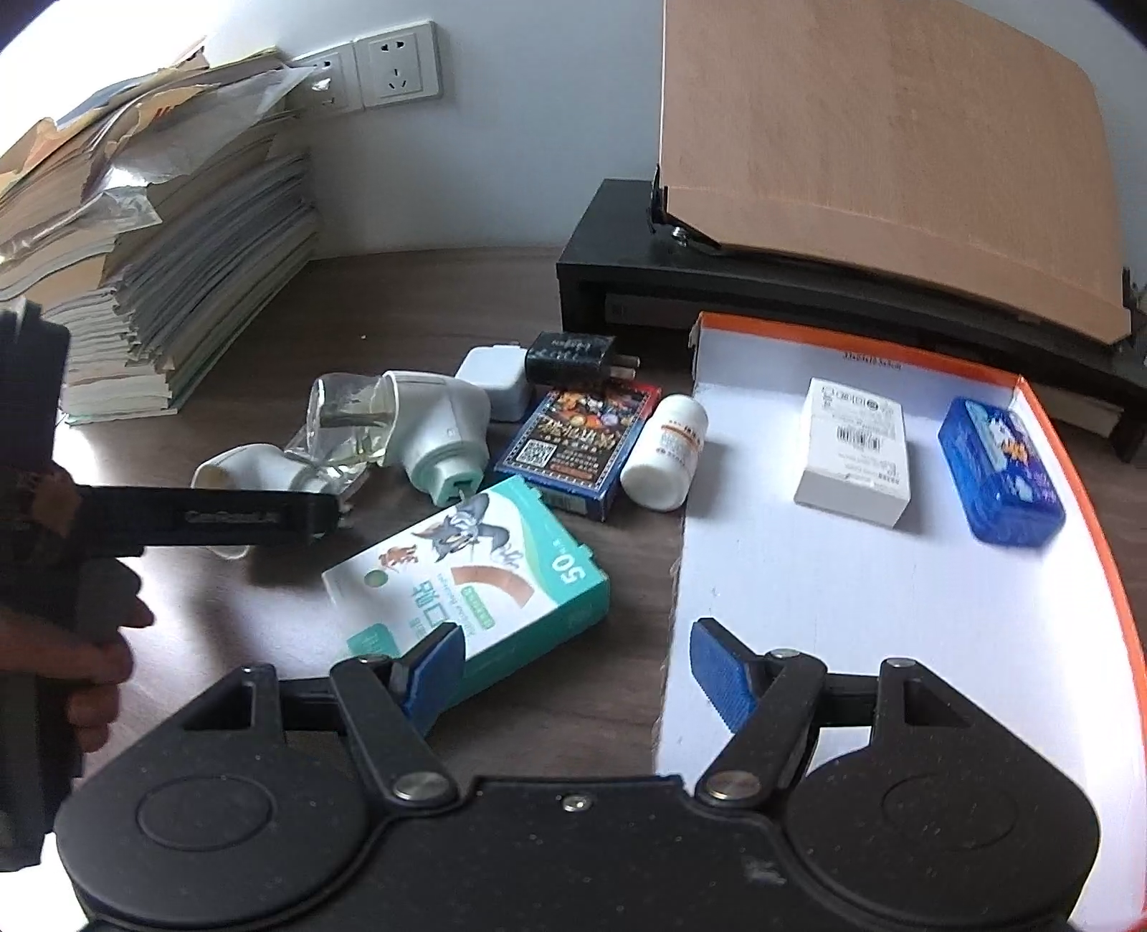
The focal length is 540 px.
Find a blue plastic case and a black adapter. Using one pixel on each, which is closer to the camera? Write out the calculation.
Blue plastic case: at (1013, 506), depth: about 21.4 cm
Black adapter: at (563, 360), depth: about 28.8 cm
Depths: 21.4 < 28.8
Closer to the camera: blue plastic case
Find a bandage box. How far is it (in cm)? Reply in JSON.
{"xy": [492, 564], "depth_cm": 21.1}
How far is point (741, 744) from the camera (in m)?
0.065
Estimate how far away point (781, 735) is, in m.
0.066
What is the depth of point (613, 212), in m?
0.346
